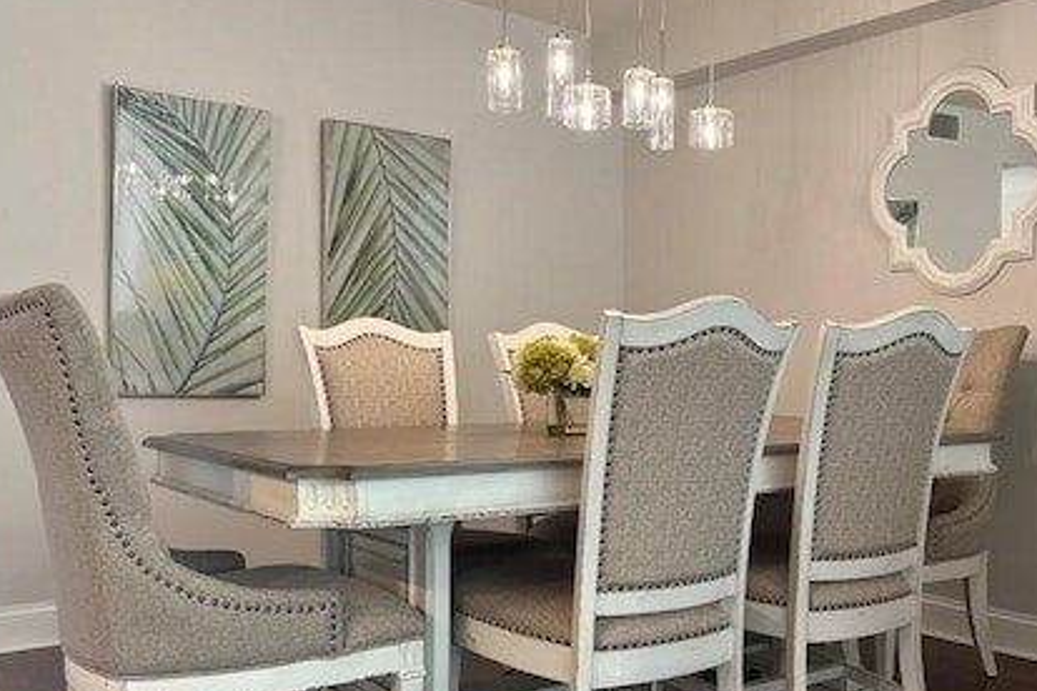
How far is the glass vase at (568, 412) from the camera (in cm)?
276.8
